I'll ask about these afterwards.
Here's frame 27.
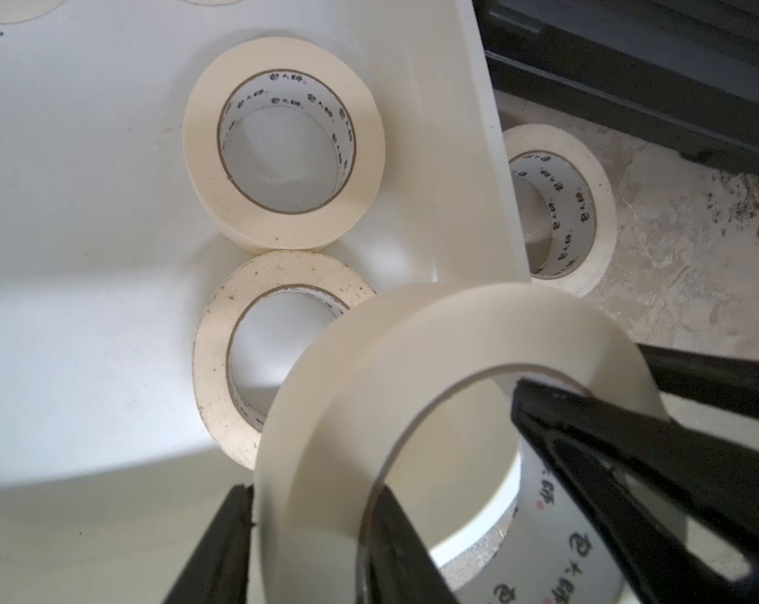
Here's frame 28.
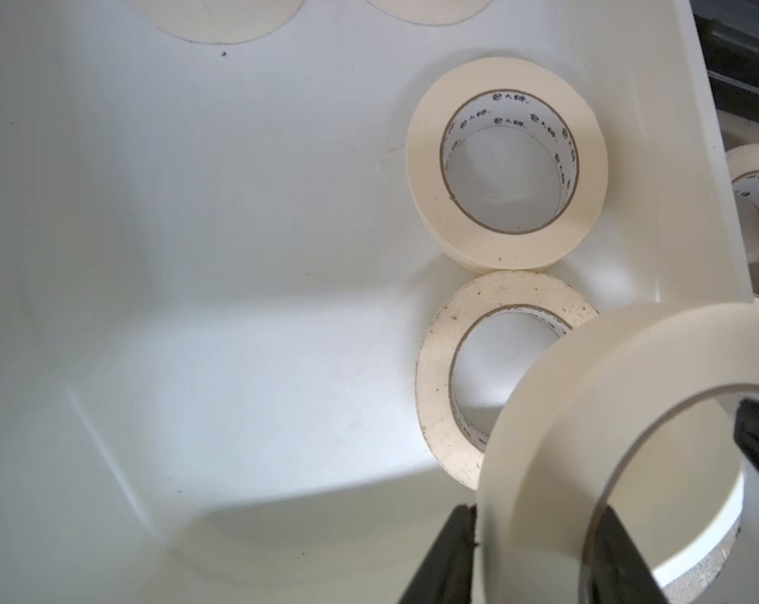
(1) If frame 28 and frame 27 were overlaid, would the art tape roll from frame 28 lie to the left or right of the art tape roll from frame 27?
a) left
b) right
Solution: b)
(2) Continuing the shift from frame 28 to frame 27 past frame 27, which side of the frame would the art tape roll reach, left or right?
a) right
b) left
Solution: b)
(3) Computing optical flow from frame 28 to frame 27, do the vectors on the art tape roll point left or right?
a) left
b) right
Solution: a)
